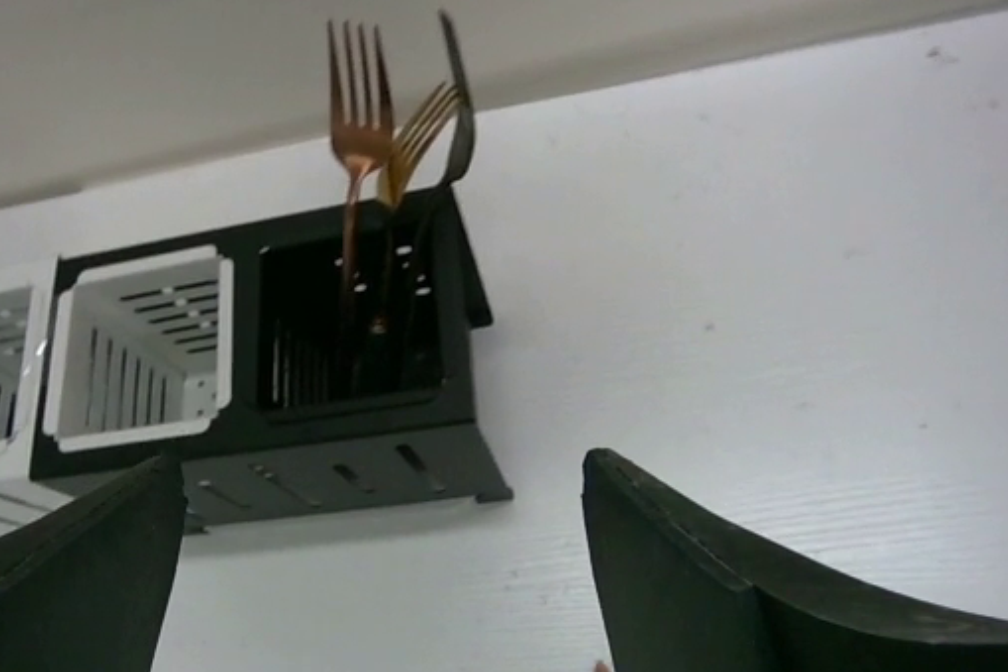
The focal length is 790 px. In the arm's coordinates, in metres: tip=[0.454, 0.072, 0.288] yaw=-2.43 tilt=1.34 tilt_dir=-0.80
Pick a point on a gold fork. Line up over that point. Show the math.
Gold fork: pixel (359, 123)
Spot straight below the gripper: (527, 640)
Gap right in the image ~ -0.036 m
Gap up in the image ~ 0.177 m
Image right, in the arm's axes = (cos(yaw), sin(yaw)) = (cos(-2.43), sin(-2.43)) = (-0.757, -0.653)
Image up, in the arm's axes = (-sin(yaw), cos(yaw)) = (0.653, -0.757)
Move = gap right * image right + gap up * image up = -0.036 * (-0.757, -0.653) + 0.177 * (0.653, -0.757) = (0.143, -0.110) m
Goal = tip + move = (0.454, 0.072) + (0.143, -0.110) = (0.597, -0.038) m
Length of the move = sqrt(0.143**2 + (-0.110)**2) = 0.180 m
Already lined up (within 0.02 m)? 0.180 >= 0.02, so no
